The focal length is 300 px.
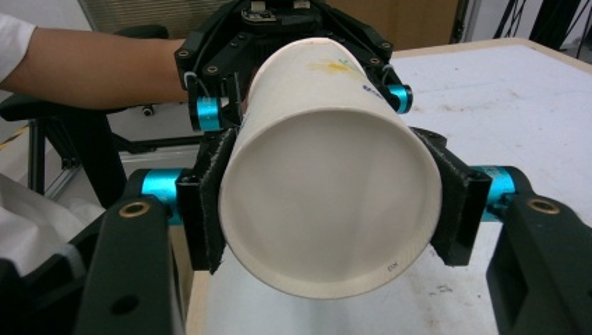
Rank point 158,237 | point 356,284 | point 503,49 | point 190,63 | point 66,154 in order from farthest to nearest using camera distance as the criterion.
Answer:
point 66,154
point 503,49
point 190,63
point 356,284
point 158,237

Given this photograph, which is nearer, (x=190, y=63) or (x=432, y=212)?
(x=432, y=212)

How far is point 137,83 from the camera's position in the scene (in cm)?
32.0

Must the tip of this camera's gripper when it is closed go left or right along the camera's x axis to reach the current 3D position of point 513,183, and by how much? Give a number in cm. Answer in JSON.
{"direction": "right", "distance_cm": 4.5}

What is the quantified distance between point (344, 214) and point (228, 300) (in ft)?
0.542

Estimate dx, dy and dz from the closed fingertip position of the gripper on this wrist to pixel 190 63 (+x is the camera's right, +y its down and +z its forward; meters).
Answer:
(-0.062, -0.059, 0.041)

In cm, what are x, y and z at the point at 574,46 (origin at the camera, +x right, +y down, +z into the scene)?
(184.2, -79.5, 199.7)

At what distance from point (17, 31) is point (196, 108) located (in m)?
0.307

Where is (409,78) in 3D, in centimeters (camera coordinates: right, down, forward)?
(17.3, -13.4, 45.8)

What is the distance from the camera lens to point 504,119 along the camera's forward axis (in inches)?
13.90

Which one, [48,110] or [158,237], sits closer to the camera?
[158,237]

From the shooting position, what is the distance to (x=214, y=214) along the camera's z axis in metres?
0.079

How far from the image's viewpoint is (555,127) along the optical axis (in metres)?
0.332

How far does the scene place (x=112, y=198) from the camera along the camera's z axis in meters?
0.490

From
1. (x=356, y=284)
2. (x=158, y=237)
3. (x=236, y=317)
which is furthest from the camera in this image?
(x=236, y=317)

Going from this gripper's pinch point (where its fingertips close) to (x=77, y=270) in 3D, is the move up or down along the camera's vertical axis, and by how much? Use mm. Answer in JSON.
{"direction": "down", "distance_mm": 17}

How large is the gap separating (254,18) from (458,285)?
21.6cm

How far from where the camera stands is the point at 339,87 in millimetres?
77

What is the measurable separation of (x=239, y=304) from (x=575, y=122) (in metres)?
0.401

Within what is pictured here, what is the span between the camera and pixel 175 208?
0.074 meters

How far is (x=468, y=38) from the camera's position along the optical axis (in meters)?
1.738

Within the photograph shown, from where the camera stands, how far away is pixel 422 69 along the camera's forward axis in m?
0.482

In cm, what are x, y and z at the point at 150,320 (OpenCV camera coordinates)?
(-2.1, 2.3, 4.4)

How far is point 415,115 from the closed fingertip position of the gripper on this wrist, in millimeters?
306

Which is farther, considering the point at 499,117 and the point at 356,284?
the point at 499,117

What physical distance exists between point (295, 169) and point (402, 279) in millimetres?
175

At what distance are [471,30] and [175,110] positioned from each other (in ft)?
5.853
